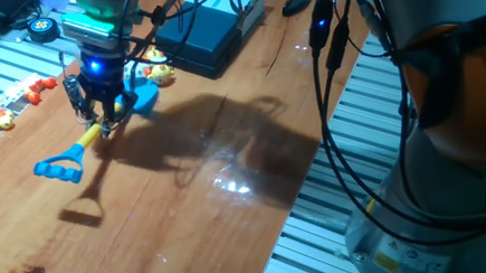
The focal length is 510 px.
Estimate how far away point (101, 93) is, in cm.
89.0
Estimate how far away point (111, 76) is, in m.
0.860
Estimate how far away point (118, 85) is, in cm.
88.4
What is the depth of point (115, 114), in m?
0.926
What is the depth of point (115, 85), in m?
0.884
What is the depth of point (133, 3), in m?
0.798
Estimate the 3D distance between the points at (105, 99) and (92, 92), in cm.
2.6
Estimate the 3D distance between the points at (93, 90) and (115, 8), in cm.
17.0
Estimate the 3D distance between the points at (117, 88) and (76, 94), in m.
0.088
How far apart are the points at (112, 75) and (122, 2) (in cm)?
13.1
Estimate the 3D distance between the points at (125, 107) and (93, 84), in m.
0.069
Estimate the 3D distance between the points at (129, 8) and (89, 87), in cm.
16.5
